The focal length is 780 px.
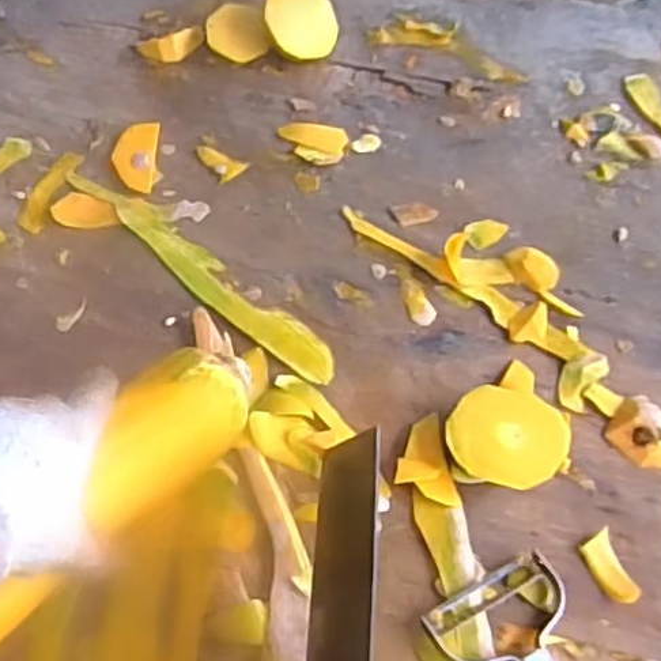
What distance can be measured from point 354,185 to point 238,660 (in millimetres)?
399

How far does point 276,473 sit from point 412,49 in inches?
17.77

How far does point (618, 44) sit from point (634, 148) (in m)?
0.134

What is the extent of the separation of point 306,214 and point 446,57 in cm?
23.6

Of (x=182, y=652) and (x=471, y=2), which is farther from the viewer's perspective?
(x=471, y=2)

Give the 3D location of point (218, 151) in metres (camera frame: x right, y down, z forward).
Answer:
(-0.101, -0.151, 0.681)

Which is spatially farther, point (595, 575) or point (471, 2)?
point (471, 2)

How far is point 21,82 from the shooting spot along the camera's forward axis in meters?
0.693

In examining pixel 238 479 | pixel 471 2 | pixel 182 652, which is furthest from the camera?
pixel 471 2

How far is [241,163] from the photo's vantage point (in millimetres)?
678

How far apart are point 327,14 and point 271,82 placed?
0.079 meters

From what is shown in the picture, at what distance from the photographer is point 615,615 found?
0.523m

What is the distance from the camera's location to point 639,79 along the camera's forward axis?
798mm

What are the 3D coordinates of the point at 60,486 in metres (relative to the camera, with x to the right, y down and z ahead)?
(-0.136, 0.078, 0.368)

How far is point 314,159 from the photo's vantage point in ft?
2.276

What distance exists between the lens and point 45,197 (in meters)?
0.628

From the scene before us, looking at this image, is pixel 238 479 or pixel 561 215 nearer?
pixel 238 479

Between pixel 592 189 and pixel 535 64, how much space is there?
15.1 centimetres

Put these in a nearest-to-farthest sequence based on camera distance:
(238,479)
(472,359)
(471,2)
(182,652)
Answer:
(182,652), (238,479), (472,359), (471,2)

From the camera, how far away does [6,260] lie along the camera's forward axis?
1.937 feet

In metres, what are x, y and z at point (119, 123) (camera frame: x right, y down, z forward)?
(-0.190, -0.180, 0.685)

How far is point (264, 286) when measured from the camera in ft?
2.016

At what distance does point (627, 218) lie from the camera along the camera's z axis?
70.9 centimetres
